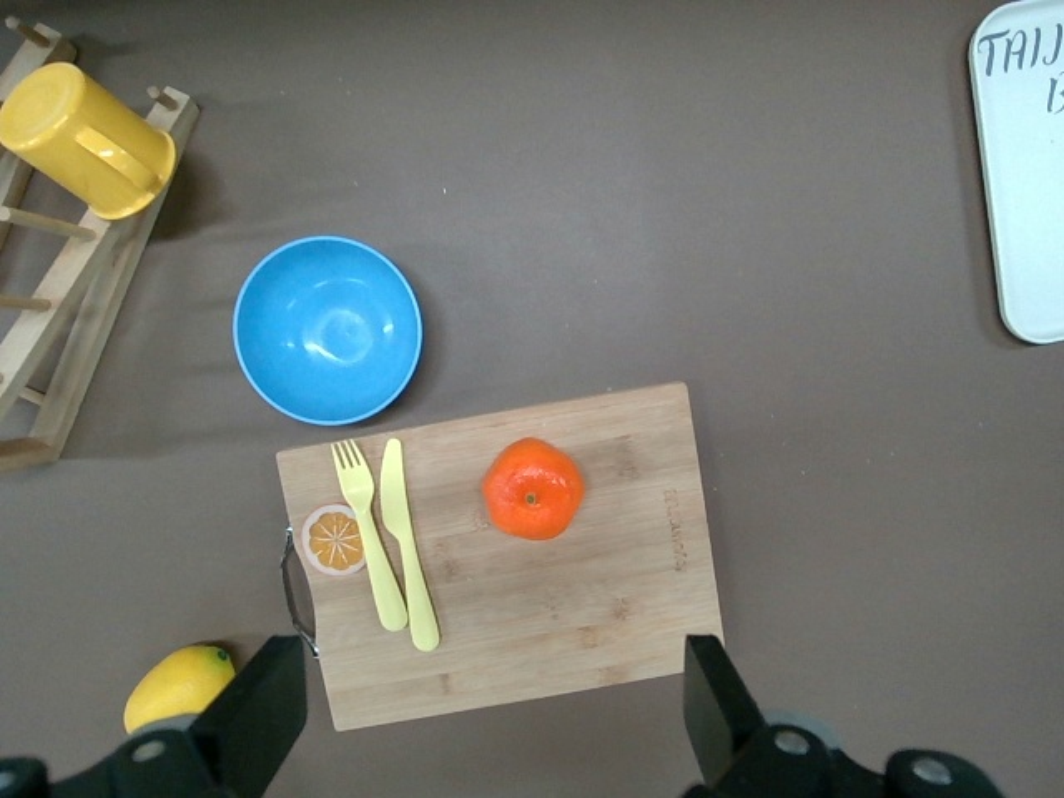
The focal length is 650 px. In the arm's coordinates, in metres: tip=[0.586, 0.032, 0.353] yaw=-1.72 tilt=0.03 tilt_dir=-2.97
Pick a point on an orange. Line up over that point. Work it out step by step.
Orange: at (534, 482)
Going straight down, the gripper lands at: (520, 441)
Gap right in the image ~ 0.011 m
Gap up in the image ~ -0.025 m
Image right, in the arm's axes = (cos(yaw), sin(yaw)) = (cos(-1.72), sin(-1.72)) = (-0.149, -0.989)
Image up, in the arm's axes = (-sin(yaw), cos(yaw)) = (0.989, -0.149)
Move = gap right * image right + gap up * image up = 0.011 * (-0.149, -0.989) + (-0.025) * (0.989, -0.149) = (-0.026, -0.007) m
New position = tip + move = (0.586, 0.032) + (-0.026, -0.007) = (0.560, 0.025) m
Length of the move = sqrt((-0.026)**2 + (-0.007)**2) = 0.027 m
Lined up already (within 0.02 m)? 0.027 >= 0.02, so no
